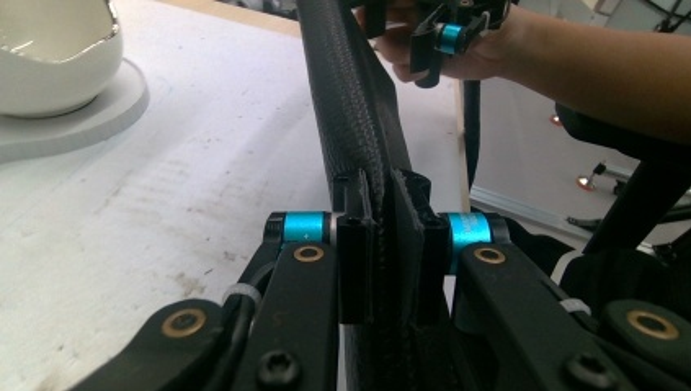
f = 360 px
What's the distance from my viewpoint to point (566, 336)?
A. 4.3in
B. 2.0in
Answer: B
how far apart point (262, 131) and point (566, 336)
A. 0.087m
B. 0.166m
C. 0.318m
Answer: C
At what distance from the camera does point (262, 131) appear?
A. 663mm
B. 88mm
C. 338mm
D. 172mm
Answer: C
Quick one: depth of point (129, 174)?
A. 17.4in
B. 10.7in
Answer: B
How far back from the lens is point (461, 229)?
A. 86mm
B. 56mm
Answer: A
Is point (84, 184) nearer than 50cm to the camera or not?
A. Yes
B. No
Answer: A
